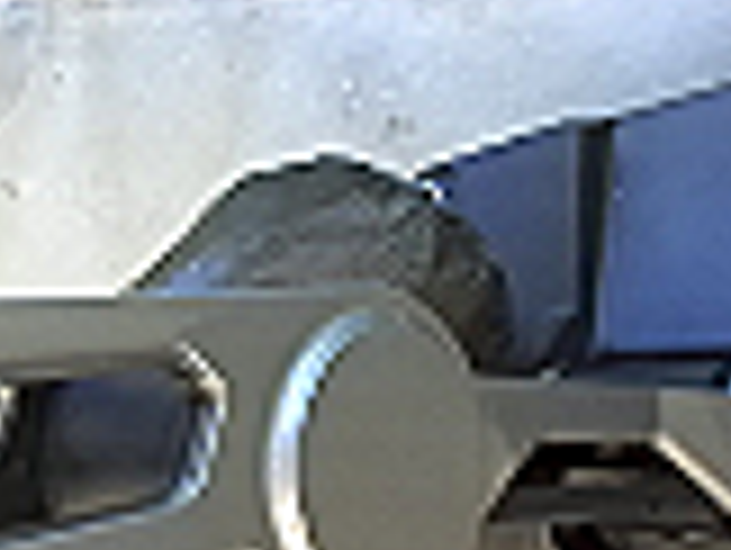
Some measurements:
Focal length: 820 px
Estimate the real-world distance between the dark bag at (x=338, y=247) and the point at (x=446, y=229). No need to be exact.
8 cm
Estimate the true distance between the point at (x=221, y=85) and the point at (x=94, y=76). No need to be exact.
57 cm
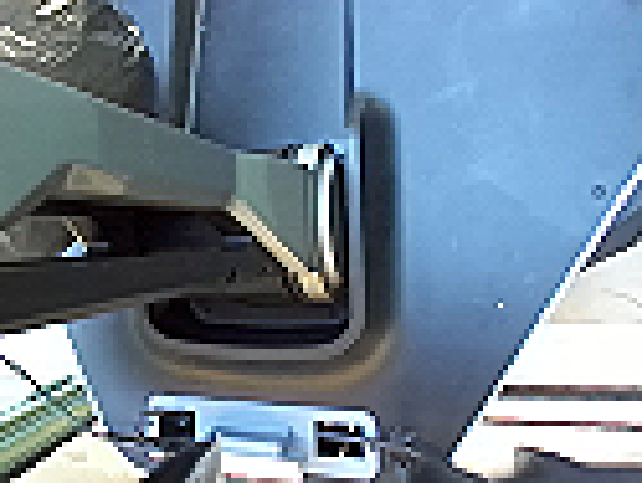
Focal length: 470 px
Estimate the real-world distance between the point at (x=582, y=166) and the point at (x=213, y=382). No need to be exact.
34 cm
Estimate the true distance between the point at (x=531, y=213) and the point at (x=300, y=131). No need to be exact.
21 cm
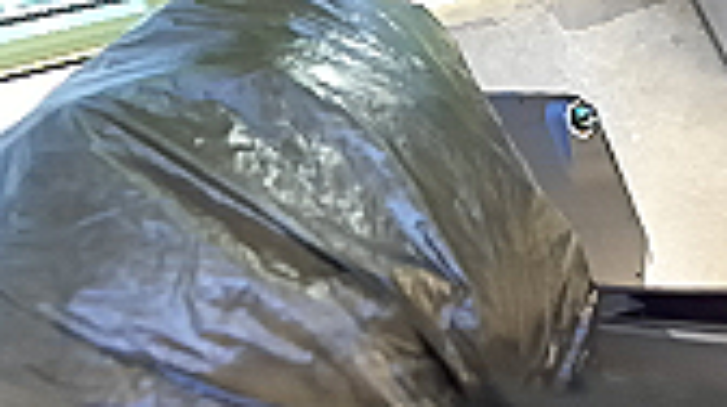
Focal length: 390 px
Estimate the real-world distance between the point at (x=564, y=166) and the point at (x=590, y=188). No need to be exact.
5 cm
Estimate the true distance between the point at (x=564, y=123) and the point at (x=599, y=235). No need to be exact.
17 cm
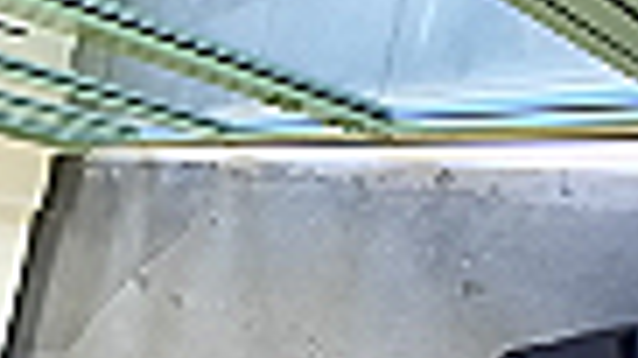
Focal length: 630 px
Estimate the real-world distance between the indoor floor at (x=248, y=284) and the point at (x=241, y=186). No need to be exact.
39 cm
Estimate the true distance between the point at (x=501, y=242) and the point at (x=389, y=312). No need to be exact.
38 cm
